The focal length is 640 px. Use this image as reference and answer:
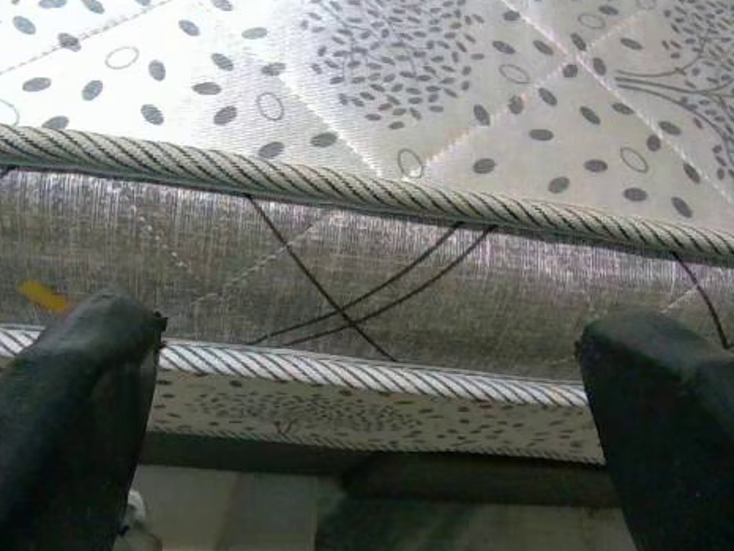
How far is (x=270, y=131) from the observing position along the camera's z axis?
0.624 feet

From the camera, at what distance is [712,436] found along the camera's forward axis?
0.071 m

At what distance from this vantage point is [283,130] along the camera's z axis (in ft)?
0.628

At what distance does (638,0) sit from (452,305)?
0.146 metres

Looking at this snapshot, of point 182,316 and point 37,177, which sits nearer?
point 37,177

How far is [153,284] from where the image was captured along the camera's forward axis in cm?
18.8

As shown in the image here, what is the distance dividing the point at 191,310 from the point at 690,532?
5.98 inches

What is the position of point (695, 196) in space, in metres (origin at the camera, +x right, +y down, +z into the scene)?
(0.108, -0.026, 0.221)

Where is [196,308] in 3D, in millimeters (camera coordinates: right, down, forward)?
(-53, 10, 195)

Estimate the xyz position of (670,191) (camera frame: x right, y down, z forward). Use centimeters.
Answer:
(9.9, -2.7, 21.9)

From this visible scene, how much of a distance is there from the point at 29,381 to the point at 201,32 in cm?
16.2

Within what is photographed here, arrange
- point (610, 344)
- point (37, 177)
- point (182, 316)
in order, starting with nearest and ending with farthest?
point (610, 344) → point (37, 177) → point (182, 316)

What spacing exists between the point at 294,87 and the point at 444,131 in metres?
0.049

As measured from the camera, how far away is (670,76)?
242mm

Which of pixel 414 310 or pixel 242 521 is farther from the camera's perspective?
pixel 242 521

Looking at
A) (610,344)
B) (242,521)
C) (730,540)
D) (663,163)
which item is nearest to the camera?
(730,540)

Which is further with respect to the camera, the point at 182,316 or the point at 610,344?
the point at 182,316

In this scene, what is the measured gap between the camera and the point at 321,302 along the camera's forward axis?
0.649 feet

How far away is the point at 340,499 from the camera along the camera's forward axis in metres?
0.570

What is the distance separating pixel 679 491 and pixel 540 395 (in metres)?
0.163

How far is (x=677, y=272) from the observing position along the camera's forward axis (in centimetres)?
21.2

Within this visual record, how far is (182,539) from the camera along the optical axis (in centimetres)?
51.7

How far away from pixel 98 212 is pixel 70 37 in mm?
57
